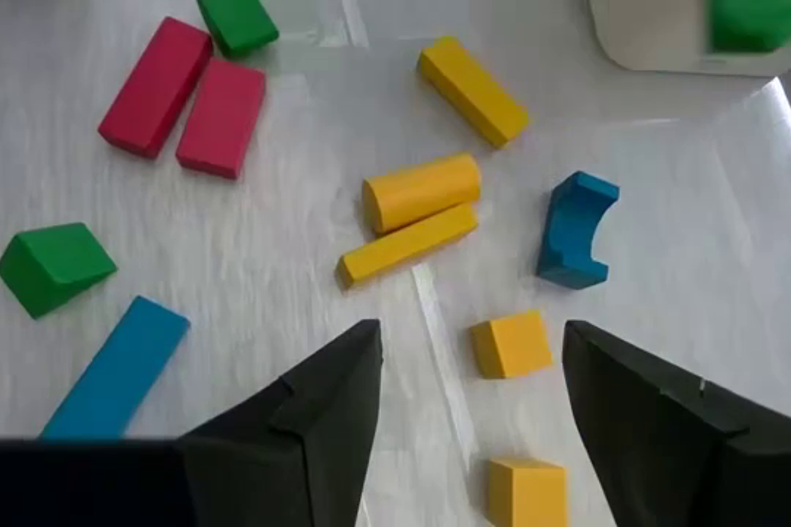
Looking down the gripper's axis, the fingertips are behind the yellow cube at 511,344 by 12 cm.
To reach the yellow cube at 511,344, the hand has to go right.
